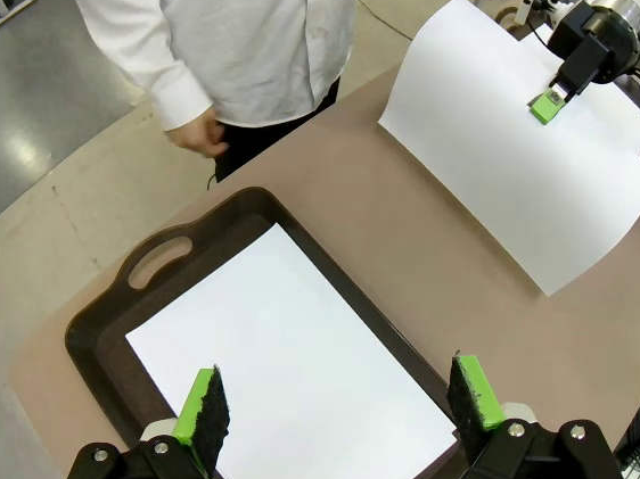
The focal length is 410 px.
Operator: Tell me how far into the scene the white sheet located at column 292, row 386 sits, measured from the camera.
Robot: 39.8 cm.
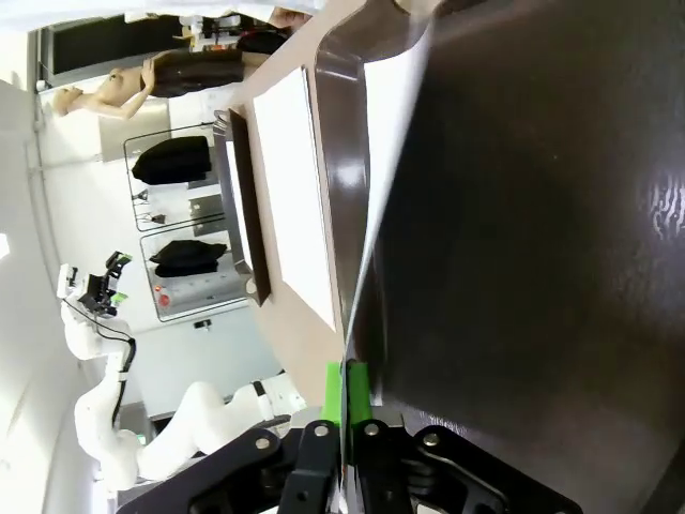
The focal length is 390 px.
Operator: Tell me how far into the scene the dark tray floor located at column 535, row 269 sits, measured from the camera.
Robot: 15.7 cm.
